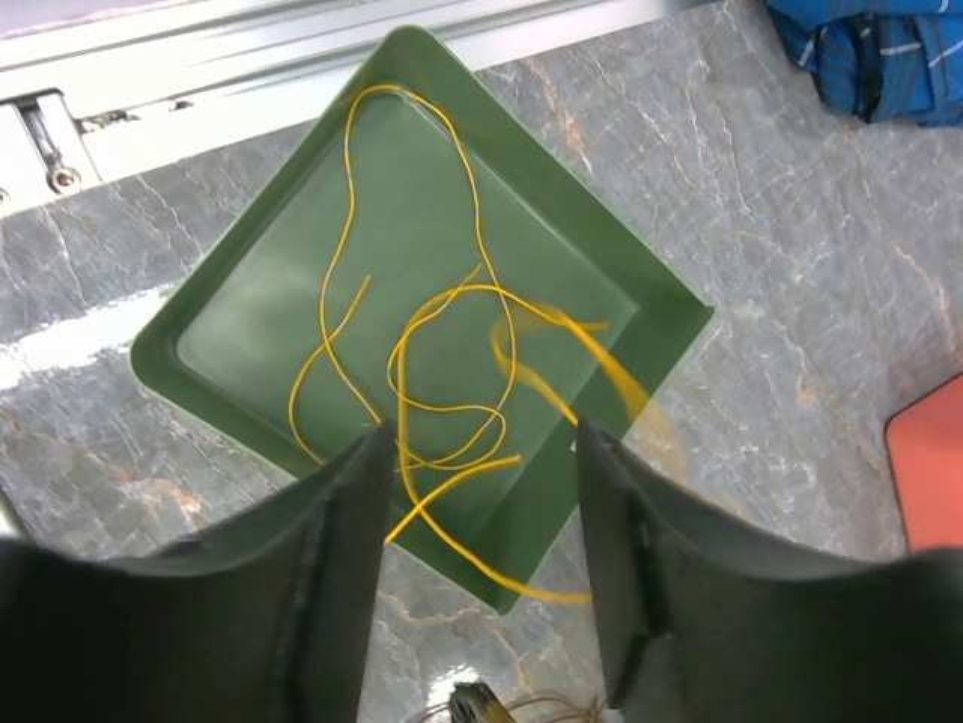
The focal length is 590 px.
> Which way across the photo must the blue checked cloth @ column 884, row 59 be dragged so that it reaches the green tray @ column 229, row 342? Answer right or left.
Left
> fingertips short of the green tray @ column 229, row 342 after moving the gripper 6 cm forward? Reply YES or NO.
YES
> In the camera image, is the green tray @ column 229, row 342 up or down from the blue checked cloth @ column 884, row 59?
Down
